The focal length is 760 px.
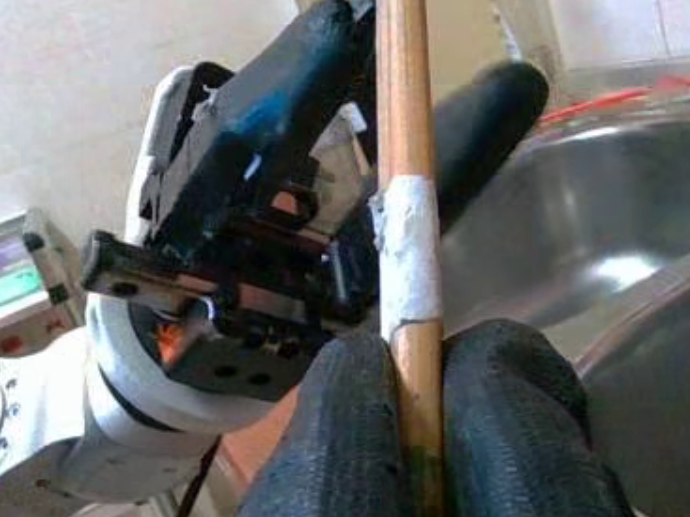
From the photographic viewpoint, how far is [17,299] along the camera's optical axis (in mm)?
1128

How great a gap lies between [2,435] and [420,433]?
20.0 cm

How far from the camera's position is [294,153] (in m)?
0.161

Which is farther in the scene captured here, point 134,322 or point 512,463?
point 134,322

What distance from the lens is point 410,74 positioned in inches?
4.64

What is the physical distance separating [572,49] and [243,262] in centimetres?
79.3

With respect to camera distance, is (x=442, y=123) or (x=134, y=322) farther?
(x=134, y=322)

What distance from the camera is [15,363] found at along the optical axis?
255 mm

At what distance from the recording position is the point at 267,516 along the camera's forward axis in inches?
2.53

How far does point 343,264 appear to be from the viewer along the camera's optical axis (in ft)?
0.677

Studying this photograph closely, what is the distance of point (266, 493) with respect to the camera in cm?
6.8

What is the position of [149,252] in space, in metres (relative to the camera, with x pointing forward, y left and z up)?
(0.180, 0.046, 0.001)

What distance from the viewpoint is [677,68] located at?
0.729 m

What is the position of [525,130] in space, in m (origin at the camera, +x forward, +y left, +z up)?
(0.174, -0.041, 0.029)

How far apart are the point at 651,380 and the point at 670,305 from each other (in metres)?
0.039

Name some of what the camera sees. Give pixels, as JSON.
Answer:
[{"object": "white tape band", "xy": [414, 254]}]

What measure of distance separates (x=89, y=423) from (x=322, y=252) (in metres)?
0.090

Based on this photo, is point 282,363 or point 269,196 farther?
point 282,363
